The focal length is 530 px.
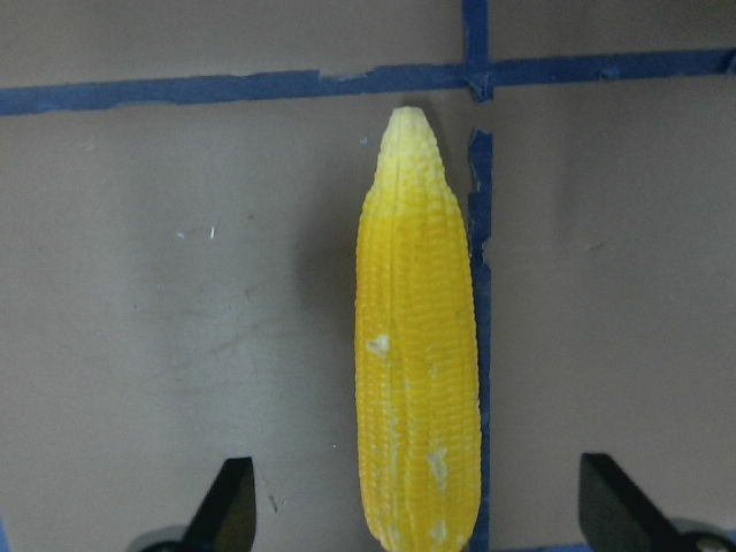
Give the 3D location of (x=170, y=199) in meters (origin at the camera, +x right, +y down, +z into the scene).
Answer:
(-0.082, -0.032, 0.217)

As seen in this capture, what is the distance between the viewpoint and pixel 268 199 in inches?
8.61

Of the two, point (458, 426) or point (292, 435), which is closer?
point (458, 426)

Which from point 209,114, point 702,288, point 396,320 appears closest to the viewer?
point 396,320

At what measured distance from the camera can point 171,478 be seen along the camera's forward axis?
0.836 ft

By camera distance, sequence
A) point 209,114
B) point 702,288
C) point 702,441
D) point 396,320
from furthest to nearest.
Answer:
point 702,441
point 702,288
point 209,114
point 396,320

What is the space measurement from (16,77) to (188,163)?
2.75 inches

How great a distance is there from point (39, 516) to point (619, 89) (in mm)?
326

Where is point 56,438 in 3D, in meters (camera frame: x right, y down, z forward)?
(-0.145, 0.074, 0.246)

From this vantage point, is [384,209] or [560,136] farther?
[560,136]

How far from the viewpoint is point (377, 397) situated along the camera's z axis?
197mm

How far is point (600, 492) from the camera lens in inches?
5.13

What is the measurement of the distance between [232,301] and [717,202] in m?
0.212

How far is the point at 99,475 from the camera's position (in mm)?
253

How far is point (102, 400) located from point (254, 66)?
0.161 metres

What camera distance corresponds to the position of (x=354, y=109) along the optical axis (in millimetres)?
210

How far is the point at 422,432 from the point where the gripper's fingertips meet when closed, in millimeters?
37

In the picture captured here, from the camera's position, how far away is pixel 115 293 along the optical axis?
0.746 feet

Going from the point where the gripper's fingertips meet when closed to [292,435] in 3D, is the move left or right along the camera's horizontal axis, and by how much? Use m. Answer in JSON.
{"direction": "left", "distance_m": 0.049}

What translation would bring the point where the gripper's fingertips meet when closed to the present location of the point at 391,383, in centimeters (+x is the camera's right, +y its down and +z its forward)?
(-0.5, -1.9, 3.2)

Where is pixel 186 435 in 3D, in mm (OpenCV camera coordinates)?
(-86, 73, 248)

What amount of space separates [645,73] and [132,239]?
0.218 m

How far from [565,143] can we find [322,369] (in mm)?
142

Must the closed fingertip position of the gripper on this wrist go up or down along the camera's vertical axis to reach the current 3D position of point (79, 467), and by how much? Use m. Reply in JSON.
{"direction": "down", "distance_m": 0.032}

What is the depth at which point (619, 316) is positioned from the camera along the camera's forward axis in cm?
24.0

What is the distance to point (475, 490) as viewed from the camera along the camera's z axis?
218mm

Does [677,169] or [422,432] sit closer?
[422,432]
